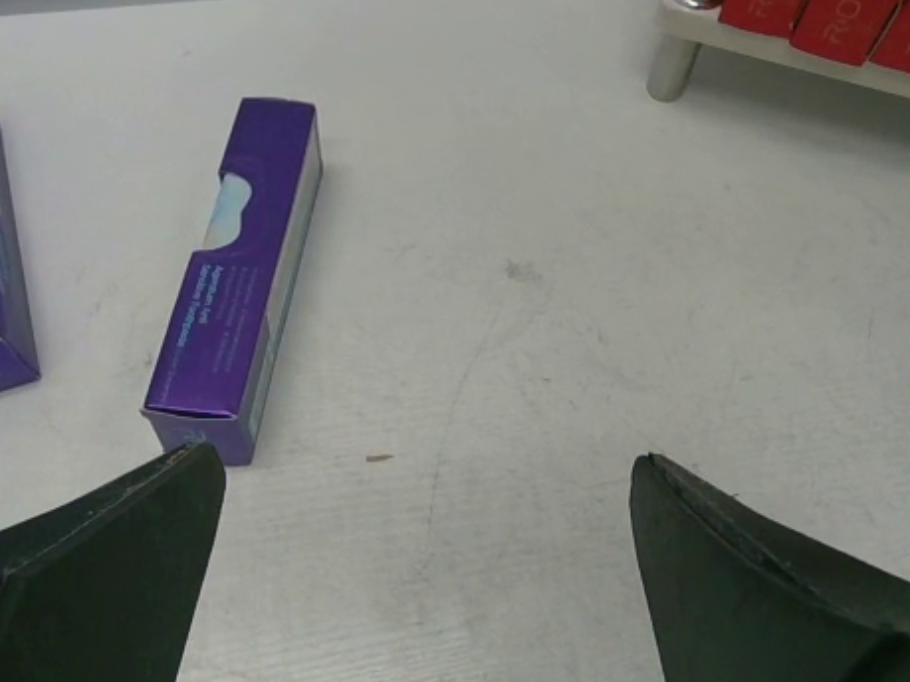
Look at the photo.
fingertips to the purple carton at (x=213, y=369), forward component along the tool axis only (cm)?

12.4

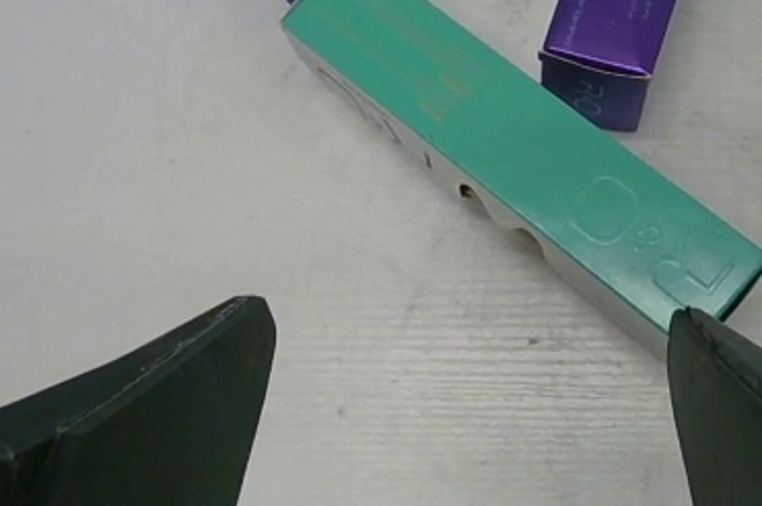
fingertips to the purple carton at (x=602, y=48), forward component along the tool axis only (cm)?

14.0

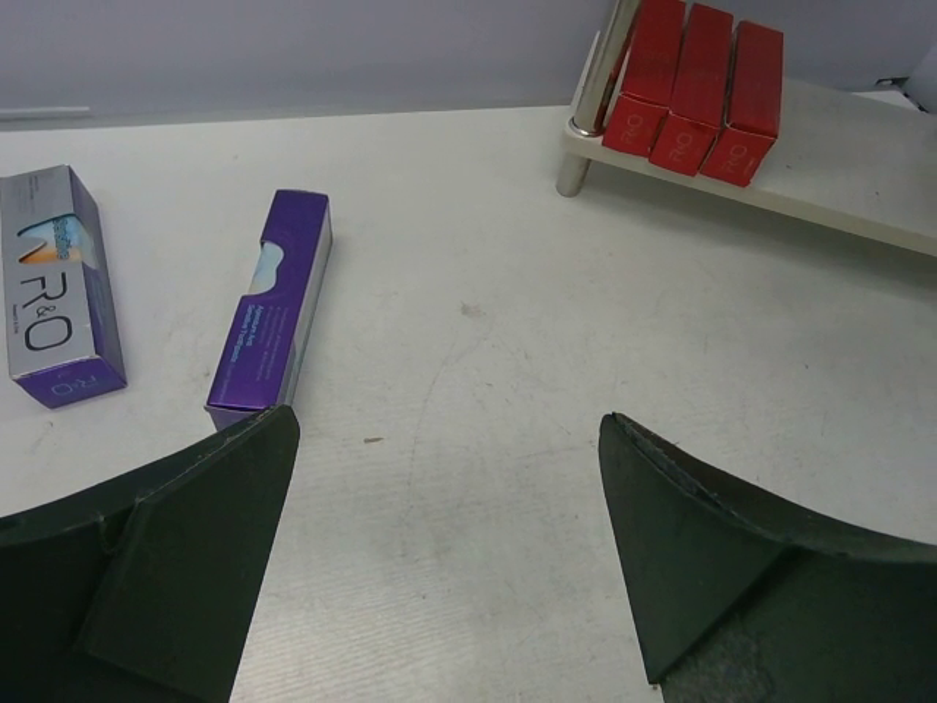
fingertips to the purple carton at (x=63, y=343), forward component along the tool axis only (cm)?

14.0

